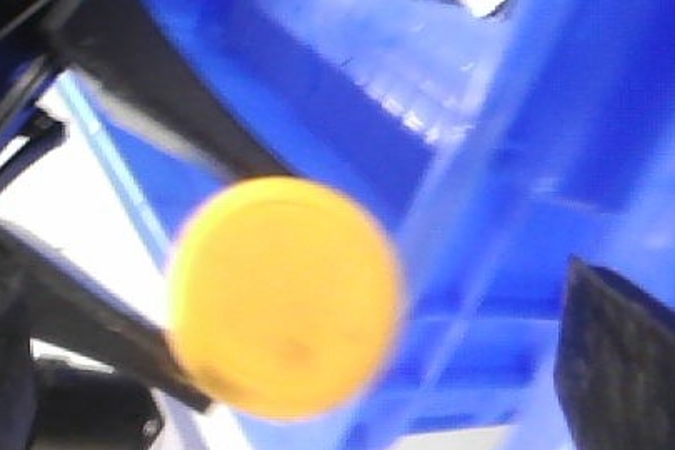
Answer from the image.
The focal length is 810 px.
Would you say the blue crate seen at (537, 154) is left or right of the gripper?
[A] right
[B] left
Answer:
[A]
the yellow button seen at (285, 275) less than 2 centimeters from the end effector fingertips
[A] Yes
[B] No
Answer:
[A]
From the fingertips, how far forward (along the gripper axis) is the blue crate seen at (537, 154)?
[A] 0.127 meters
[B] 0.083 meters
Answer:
[B]
